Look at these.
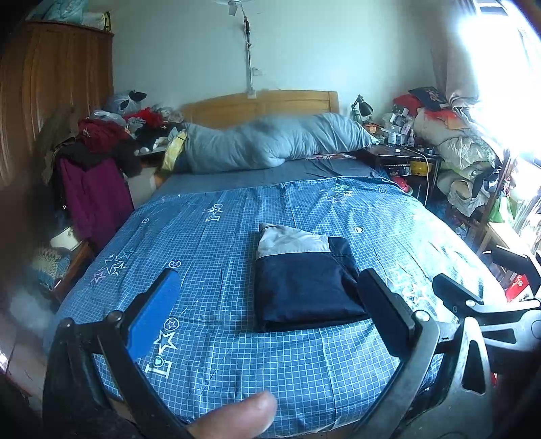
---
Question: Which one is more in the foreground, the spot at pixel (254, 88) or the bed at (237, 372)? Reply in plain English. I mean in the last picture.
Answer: I'd say the bed at (237, 372).

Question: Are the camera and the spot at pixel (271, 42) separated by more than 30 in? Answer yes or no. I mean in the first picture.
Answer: Yes

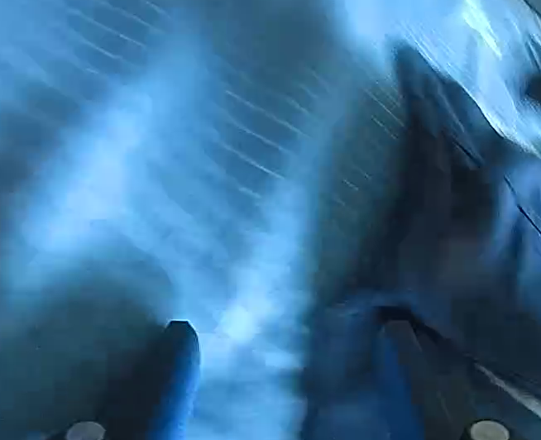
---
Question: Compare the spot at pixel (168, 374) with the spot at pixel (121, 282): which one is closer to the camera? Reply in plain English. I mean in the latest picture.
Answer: Closer: the spot at pixel (168, 374)

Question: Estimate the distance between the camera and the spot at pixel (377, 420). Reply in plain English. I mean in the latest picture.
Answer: It's roughly 5.3 in from the lens.

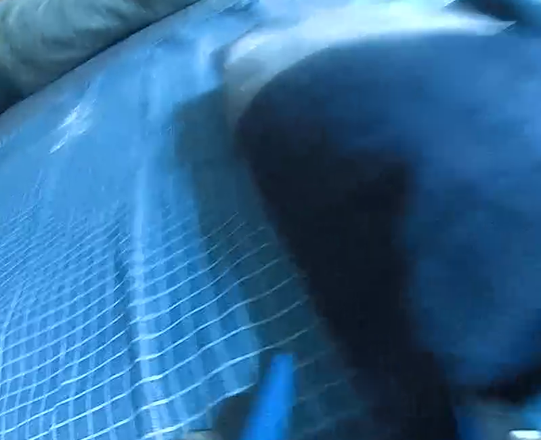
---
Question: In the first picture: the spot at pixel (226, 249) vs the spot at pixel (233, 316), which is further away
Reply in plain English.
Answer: The spot at pixel (226, 249) is the farther one.

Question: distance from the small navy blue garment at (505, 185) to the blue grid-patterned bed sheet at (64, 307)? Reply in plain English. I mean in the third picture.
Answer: Somewhere around 9.1 in.

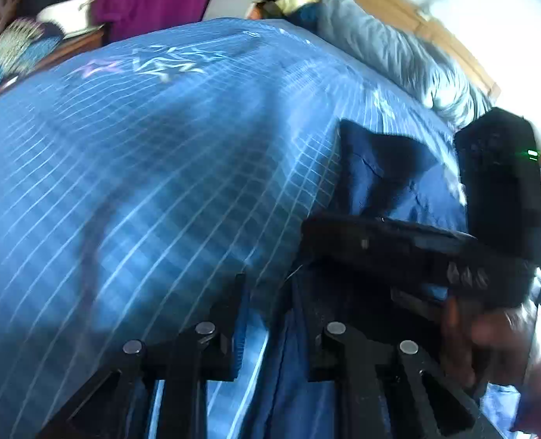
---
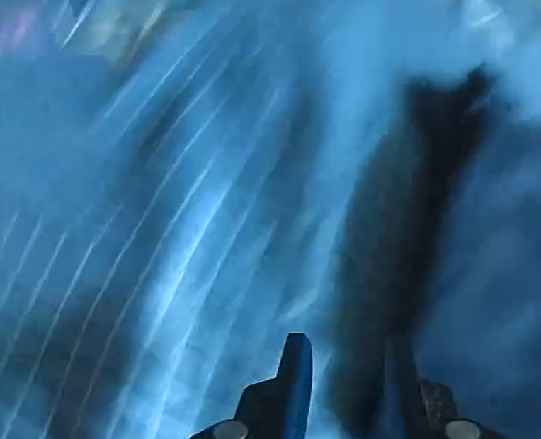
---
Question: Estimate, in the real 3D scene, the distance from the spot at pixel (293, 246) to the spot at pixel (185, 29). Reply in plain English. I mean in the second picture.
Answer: It's about 3.5 in.

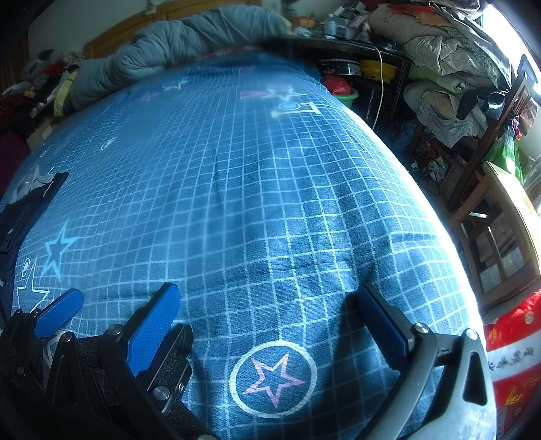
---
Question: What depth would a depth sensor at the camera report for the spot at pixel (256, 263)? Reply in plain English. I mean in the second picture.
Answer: About 5.6 in from the camera.

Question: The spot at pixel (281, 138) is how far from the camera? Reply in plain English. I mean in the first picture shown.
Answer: It's about 48.6 in away.

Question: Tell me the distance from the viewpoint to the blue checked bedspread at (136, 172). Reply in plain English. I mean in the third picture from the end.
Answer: 4.6 in.

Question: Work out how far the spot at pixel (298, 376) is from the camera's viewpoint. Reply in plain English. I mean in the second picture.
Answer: The depth is 5.2 in.

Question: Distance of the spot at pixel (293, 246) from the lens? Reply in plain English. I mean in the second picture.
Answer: Approximately 6.1 in.

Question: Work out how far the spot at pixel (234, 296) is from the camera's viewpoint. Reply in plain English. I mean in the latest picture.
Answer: The camera is 5.9 in from the spot at pixel (234, 296).

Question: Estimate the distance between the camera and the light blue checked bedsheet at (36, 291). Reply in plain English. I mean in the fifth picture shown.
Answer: About 4.9 in from the camera.

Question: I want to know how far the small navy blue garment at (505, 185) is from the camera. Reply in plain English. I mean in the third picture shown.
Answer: The depth is 4.5 in.

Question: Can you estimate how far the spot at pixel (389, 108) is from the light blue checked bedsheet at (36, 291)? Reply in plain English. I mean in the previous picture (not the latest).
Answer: Around 7.8 in, point to point.

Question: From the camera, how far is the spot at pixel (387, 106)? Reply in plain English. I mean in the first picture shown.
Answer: 67.1 in, roughly.

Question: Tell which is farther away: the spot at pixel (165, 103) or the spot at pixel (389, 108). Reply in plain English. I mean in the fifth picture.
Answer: Probably the spot at pixel (389, 108).

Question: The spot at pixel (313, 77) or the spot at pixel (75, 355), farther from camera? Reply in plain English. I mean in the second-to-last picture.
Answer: The spot at pixel (313, 77) is deeper.

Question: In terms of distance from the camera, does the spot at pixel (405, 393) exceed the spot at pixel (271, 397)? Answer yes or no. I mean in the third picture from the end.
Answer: No

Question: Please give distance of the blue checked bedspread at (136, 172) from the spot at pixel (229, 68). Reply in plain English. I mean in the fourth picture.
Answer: Around 7.6 in.

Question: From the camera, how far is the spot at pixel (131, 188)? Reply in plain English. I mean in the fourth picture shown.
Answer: About 4.3 in from the camera.

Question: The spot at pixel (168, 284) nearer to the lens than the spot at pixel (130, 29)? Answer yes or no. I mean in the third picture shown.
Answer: Yes

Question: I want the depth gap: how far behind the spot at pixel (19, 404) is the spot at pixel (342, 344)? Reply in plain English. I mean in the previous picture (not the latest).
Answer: Looks like 1.6 in.

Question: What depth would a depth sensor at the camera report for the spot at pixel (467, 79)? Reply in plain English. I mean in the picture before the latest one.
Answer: The depth is 11.4 in.

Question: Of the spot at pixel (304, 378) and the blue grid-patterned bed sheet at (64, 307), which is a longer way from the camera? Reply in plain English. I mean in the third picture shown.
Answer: The blue grid-patterned bed sheet at (64, 307) is further.

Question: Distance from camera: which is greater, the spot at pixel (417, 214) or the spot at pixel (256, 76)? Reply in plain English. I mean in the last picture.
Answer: The farther one is the spot at pixel (256, 76).

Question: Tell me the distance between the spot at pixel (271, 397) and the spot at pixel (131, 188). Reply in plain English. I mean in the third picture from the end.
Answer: The distance is about 4.8 in.

